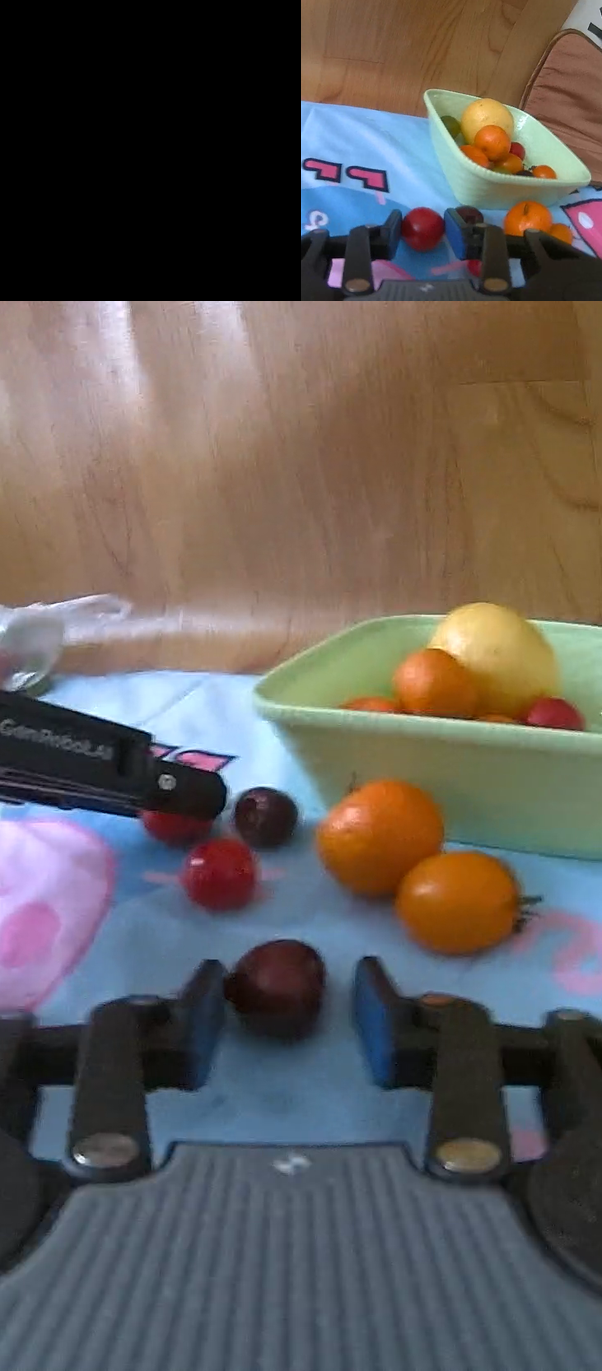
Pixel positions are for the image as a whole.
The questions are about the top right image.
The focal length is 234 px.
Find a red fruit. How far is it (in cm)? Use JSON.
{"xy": [422, 229], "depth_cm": 14.3}
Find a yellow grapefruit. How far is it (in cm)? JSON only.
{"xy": [487, 122], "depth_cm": 24.8}
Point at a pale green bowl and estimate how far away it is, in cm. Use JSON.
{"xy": [499, 190], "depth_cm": 17.8}
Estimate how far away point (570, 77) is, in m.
0.36
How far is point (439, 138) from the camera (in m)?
0.23
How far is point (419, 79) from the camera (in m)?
0.35
